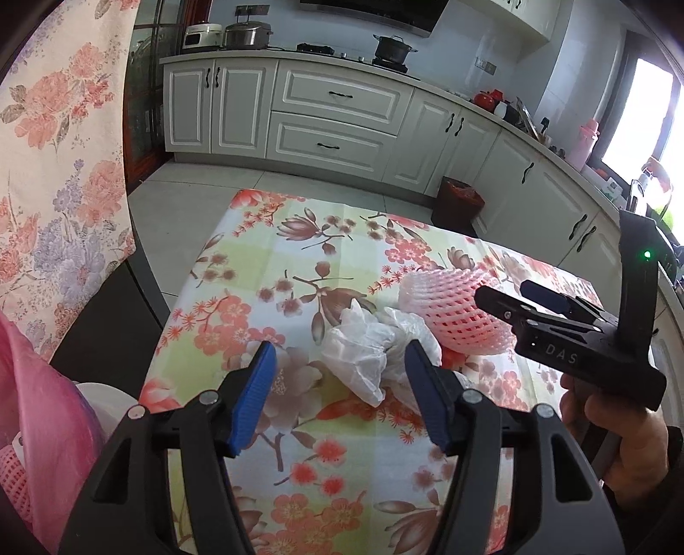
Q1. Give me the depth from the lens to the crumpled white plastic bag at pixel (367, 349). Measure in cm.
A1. roughly 15.5 cm

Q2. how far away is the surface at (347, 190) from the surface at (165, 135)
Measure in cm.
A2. roughly 132.5 cm

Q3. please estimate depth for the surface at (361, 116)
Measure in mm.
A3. roughly 1256 mm

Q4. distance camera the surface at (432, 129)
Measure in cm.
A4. roughly 127.6 cm

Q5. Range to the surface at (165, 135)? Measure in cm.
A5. roughly 127.7 cm

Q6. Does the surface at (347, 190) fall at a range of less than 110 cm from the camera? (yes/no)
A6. no

